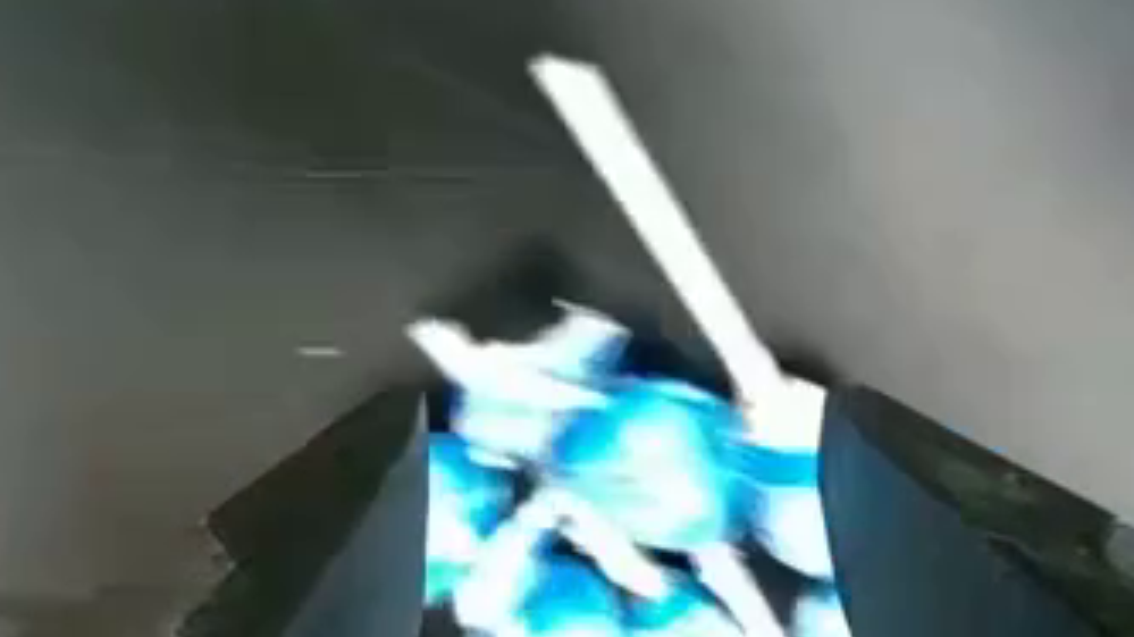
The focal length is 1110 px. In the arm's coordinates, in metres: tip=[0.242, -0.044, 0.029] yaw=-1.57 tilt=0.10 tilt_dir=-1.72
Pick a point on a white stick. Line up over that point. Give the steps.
White stick: at (652, 226)
Going straight down, the gripper lands at: (576, 314)
Error right in the picture ~ 0.009 m
Error up in the picture ~ 0.011 m
Picture right, in the arm's axes = (cos(yaw), sin(yaw)) = (cos(-1.57), sin(-1.57)) = (0.001, -1.000)
Picture up, in the arm's axes = (-sin(yaw), cos(yaw)) = (1.000, 0.001)
Move = error right * picture right + error up * picture up = 0.009 * (0.001, -1.000) + 0.011 * (1.000, 0.001) = (0.011, -0.009) m
New position = tip + move = (0.242, -0.044) + (0.011, -0.009) = (0.253, -0.053) m
Length of the move = sqrt(0.011**2 + (-0.009)**2) = 0.014 m
Lined up before moving (within 0.02 m)? 0.014 < 0.02, so yes
